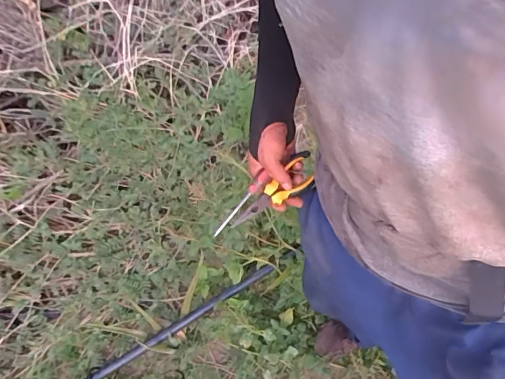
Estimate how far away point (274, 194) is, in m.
0.611
